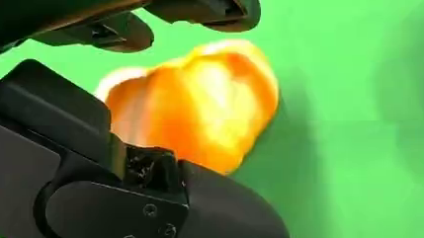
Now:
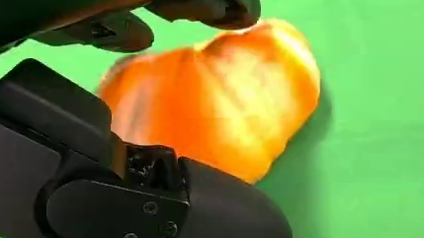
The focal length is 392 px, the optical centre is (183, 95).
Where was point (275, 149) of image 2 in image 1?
[246, 147]
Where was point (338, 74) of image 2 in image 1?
[292, 84]
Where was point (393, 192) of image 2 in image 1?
[335, 175]
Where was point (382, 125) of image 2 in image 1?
[327, 125]
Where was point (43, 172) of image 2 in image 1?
on the gripper
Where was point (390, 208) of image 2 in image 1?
[333, 188]
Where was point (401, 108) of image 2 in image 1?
[341, 110]
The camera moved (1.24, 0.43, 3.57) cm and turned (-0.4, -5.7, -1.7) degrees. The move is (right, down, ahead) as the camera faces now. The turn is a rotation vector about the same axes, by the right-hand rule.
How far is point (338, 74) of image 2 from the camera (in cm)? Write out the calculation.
Match in image 1: (292, 84)
Lens distortion: small
Corrected for the turn = (292, 84) rotated by (0.4, 5.7, 1.7) degrees = (336, 85)
Disparity in y = 85 - 74 = 11 px
Pixels from centre = 85 - 95 = -10 px
Depth = (focal length · move down - pixels from centre · move ahead) / disparity = (392 · 0.43 - (-10) · 3.57) / 11 = (168.56 - (-35.7)) / 11 = 204.26 / 11 = 18.6 cm
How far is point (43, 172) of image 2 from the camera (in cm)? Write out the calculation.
Match in image 1: it moves with the camera, so can't triangulate
Estimated depth ≈ 8.2 cm
